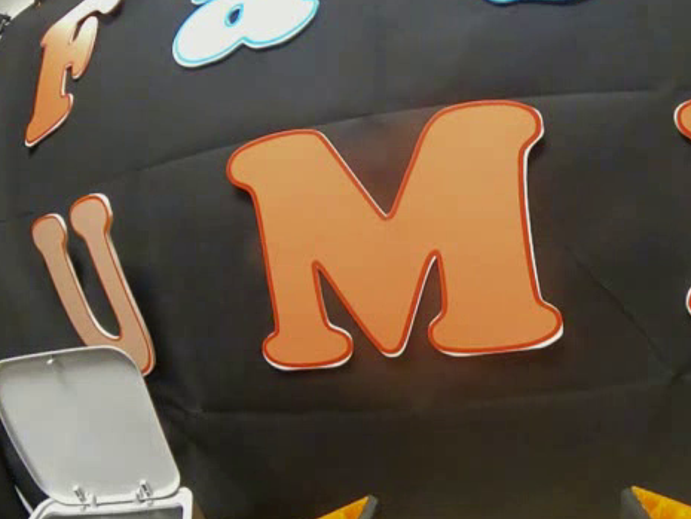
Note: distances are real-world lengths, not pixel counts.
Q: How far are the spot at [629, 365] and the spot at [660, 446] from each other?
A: Approximately 5.9 inches
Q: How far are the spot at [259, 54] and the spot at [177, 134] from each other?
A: Approximately 6.1 inches
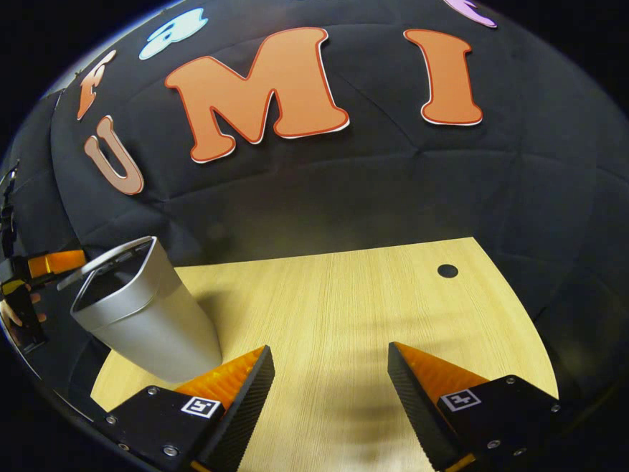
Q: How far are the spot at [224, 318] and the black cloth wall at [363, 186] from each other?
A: Approximately 19.8 inches
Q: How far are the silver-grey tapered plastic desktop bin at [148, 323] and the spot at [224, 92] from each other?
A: Approximately 19.7 inches
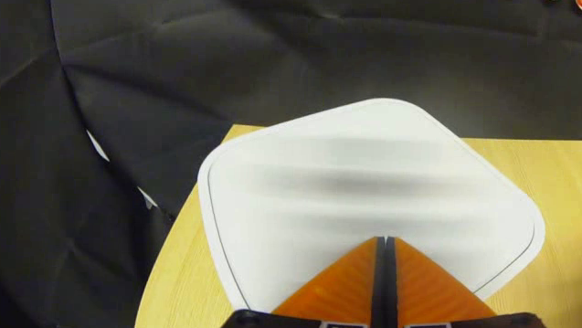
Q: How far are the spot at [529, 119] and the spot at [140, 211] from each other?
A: Approximately 45.5 inches
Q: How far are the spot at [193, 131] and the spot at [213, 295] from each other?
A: Approximately 18.4 inches
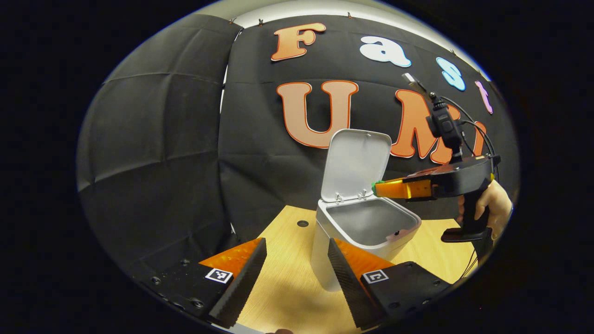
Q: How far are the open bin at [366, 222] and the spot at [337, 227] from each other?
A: Approximately 11.2 inches
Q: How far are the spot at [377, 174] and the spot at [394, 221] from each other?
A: Approximately 7.3 inches
